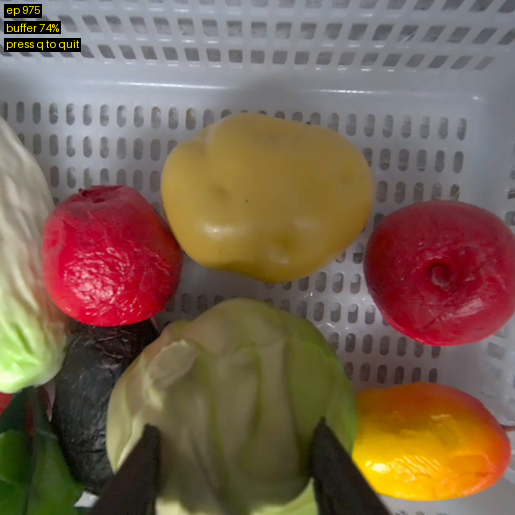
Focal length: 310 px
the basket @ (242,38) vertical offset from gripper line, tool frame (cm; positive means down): -11.1
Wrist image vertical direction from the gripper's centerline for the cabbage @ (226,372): up
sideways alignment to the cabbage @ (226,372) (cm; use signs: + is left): 0.2
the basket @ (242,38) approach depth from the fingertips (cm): 10.2
